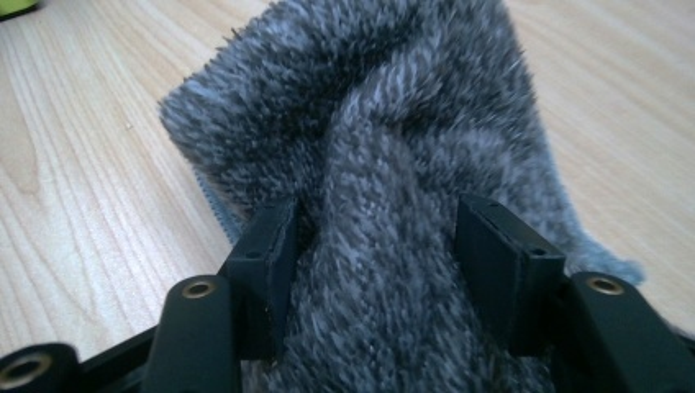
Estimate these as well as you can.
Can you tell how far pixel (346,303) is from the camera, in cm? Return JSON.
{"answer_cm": 7.7}

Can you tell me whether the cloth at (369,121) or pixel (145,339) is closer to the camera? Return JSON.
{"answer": "pixel (145,339)"}

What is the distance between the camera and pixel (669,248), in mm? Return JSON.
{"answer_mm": 126}

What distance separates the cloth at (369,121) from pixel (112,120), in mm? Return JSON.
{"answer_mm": 112}

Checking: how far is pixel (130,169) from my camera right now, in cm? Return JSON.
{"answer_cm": 13.1}

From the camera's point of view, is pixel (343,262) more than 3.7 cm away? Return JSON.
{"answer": true}

